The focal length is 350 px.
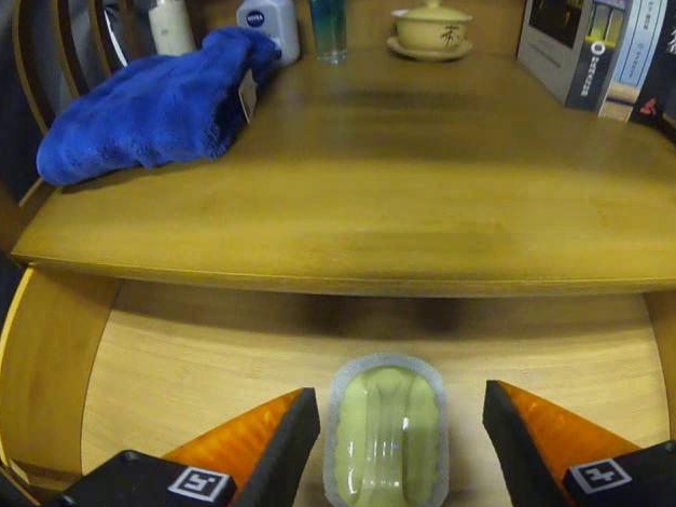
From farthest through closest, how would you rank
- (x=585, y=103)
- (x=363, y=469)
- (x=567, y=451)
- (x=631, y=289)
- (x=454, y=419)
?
1. (x=585, y=103)
2. (x=454, y=419)
3. (x=363, y=469)
4. (x=631, y=289)
5. (x=567, y=451)

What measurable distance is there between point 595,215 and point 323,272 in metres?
0.15

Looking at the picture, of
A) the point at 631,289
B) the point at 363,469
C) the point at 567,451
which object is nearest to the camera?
the point at 567,451

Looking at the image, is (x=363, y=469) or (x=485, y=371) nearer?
(x=363, y=469)

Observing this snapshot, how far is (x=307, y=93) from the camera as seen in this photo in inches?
11.06

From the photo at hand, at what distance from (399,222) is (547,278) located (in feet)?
0.24

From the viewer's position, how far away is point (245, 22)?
0.28m

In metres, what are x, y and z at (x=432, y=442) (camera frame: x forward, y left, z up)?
(0.173, -0.050, -0.128)

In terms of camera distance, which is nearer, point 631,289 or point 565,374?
point 631,289

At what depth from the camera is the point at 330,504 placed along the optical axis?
0.17 meters

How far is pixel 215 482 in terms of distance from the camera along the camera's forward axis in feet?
0.22

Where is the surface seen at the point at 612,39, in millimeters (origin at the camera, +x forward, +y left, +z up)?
(158, -200, 197)

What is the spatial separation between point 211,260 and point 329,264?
59 mm

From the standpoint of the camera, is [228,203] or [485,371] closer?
[228,203]

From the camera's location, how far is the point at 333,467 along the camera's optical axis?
6.75 inches

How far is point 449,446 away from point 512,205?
0.17 m

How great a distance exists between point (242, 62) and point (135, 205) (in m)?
0.13

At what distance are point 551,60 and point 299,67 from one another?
26.3 centimetres

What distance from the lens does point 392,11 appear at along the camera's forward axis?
316 millimetres

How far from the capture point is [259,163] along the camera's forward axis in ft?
0.70

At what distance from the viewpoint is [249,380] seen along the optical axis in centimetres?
23.1

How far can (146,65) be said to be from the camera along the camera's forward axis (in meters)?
0.25

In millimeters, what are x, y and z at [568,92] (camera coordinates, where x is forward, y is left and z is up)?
(219, -185, 159)
